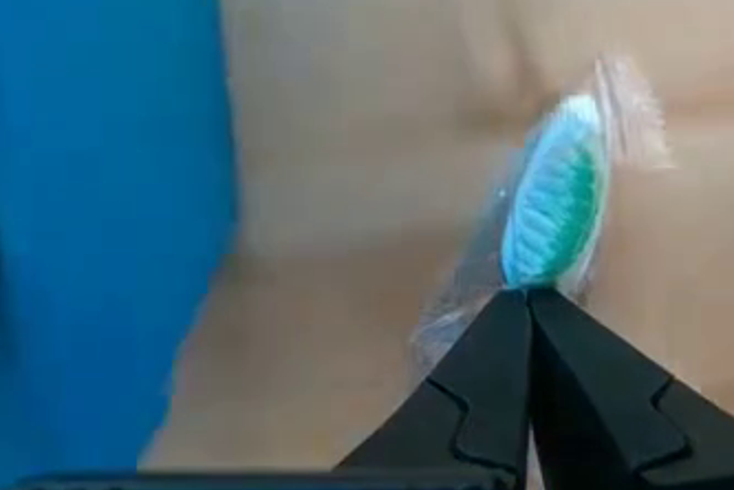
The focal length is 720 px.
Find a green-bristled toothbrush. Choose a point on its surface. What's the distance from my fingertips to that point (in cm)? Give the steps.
Where the fingertips would meet: at (537, 313), depth ≈ 10.9 cm
Green-bristled toothbrush: at (565, 184), depth ≈ 10.7 cm
Ahead = object depth − fingertip depth = 10.7 − 10.9 = -0.2 cm
Right of the fingertips ≈ 0.4 cm
Down from the fingertips ≈ -2.0 cm
Total distance = √(ahead² + right² + down²) = √((-0.2)² + 0.4² + (-2.0)²) = 2.0 cm
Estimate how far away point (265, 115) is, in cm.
10.6
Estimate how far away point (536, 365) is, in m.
0.085
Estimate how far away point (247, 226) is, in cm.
11.0
